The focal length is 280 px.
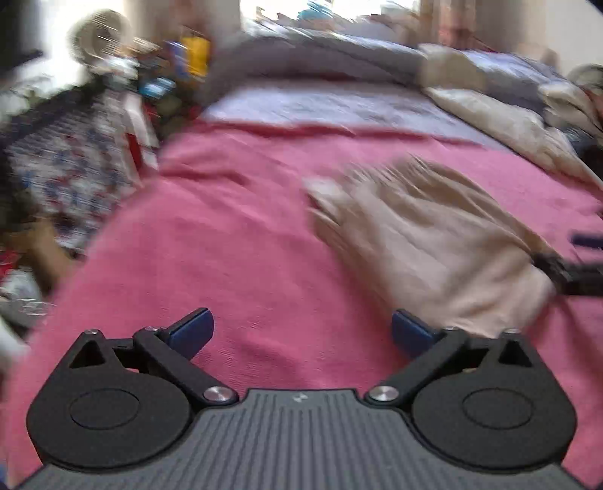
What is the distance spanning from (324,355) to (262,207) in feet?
0.504

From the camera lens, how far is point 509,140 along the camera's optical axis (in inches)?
19.68

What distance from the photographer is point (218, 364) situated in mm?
139

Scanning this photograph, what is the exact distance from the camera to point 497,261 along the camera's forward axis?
193mm

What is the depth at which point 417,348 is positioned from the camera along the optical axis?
0.115 metres

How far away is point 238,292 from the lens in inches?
7.08

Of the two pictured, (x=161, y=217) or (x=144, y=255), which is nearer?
(x=144, y=255)

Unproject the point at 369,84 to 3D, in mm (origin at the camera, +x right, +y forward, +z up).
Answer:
(221, 819, 542)

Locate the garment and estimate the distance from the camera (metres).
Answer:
(426, 241), 0.210 metres

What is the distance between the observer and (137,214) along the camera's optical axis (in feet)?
0.747

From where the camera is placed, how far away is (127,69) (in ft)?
3.607

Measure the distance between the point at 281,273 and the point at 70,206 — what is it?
116.0 centimetres

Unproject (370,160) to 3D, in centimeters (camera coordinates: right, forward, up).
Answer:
(9.0, 36.0, 11.5)

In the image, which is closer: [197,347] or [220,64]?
[197,347]

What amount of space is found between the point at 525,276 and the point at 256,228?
0.233 metres

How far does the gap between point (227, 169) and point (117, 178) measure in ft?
3.871

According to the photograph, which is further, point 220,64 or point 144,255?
point 220,64

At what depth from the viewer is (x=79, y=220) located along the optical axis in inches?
35.38
